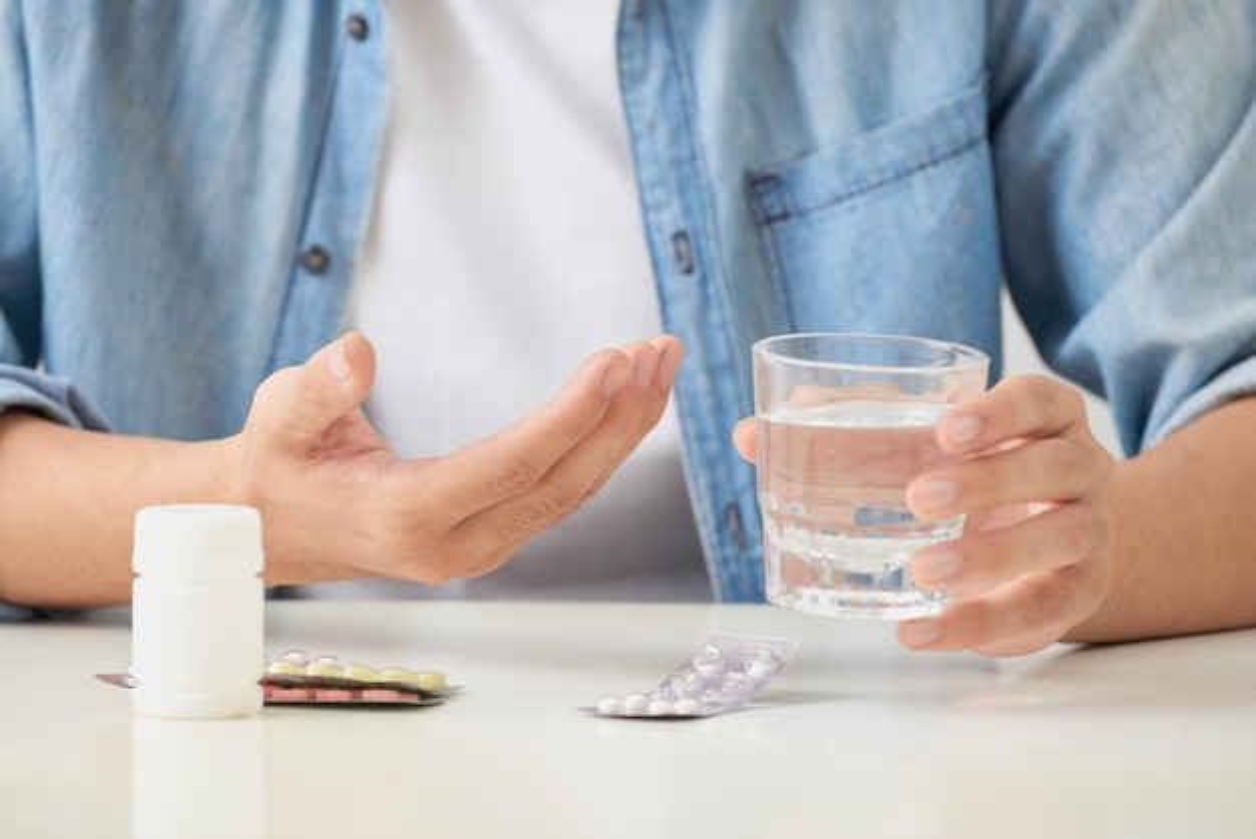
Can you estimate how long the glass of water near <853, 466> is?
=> 9.6 cm.
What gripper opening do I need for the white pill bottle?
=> 4.5 cm.
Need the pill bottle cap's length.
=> 4.2 cm.
